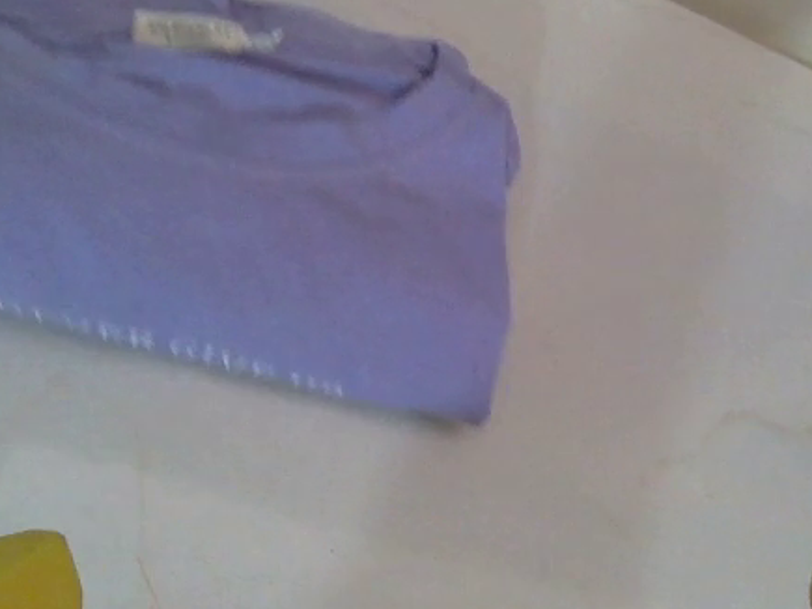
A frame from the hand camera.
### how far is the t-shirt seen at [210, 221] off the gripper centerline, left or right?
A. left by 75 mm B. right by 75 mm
A. left by 75 mm

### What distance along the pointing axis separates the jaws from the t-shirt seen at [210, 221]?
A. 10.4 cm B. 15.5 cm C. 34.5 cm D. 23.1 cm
B. 15.5 cm

